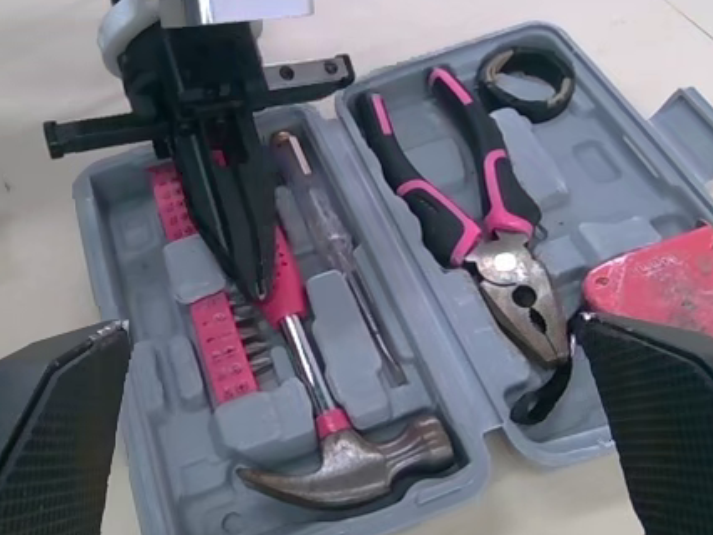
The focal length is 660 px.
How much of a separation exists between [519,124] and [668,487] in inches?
9.84

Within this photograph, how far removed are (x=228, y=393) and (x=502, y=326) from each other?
0.109m

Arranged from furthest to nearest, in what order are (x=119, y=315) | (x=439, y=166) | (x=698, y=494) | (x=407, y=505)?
(x=439, y=166) > (x=119, y=315) > (x=407, y=505) > (x=698, y=494)

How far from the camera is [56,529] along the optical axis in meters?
0.067

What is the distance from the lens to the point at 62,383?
0.236 ft

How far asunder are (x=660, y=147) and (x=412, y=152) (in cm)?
10.6

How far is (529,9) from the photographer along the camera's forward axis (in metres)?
0.381

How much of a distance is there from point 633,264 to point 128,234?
0.698ft

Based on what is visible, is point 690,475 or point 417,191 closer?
point 690,475

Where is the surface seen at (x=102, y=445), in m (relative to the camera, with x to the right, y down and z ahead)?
(-0.034, 0.024, 0.084)

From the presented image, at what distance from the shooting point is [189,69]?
0.235 m

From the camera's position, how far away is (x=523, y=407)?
245mm

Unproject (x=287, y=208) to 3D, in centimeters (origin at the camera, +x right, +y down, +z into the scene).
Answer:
(-3.1, -2.7, 29.6)

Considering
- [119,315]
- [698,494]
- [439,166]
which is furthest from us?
[439,166]

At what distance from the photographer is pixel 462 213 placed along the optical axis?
0.928 ft

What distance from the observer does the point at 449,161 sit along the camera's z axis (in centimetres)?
30.9

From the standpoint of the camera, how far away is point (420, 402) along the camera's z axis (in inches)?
9.68

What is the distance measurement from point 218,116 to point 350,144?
7.9 centimetres

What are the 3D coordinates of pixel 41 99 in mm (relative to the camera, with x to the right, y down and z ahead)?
(-177, -95, 356)

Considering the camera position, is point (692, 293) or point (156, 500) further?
point (692, 293)

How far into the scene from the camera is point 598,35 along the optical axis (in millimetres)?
367

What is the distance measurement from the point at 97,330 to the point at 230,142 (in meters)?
0.174
